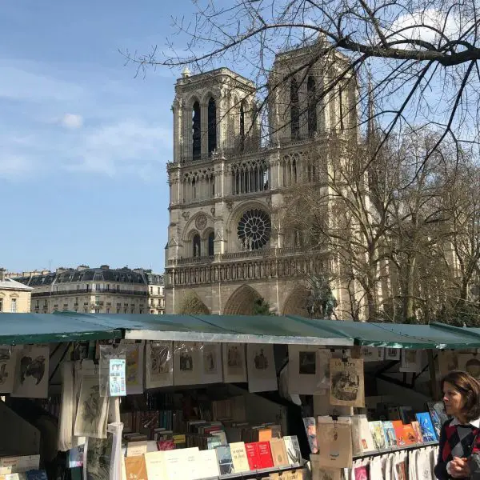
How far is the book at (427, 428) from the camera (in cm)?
636.7
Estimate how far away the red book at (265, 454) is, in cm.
520.9
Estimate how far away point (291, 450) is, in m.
5.453
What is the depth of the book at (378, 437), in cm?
576.2
